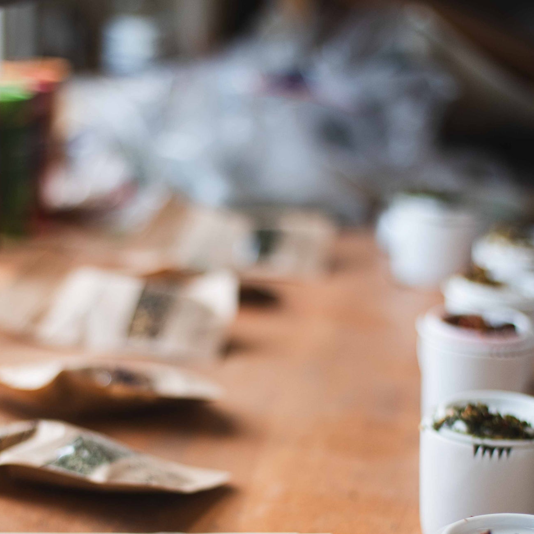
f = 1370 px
How far does the kraft paper tea bag at (91, 386) lie from the point of view of this shot, in metres? Roughly is fine. Number only. -> 0.81
How much more depth does the colorful tin in background at (15, 159) have than the surface at (202, 482), in metres? Roughly is fine. Number only. -> 0.40
How far into the scene is the white plastic container at (426, 239), counting from the camera, in metres? Roughly is fine. Number only. -> 1.12
The surface at (397, 136) — depth, in metres? Roughly is fine. Number only. -> 1.30
What's the camera's distance to the surface at (225, 162), in metres? Roughly is fine. Number only. -> 1.26
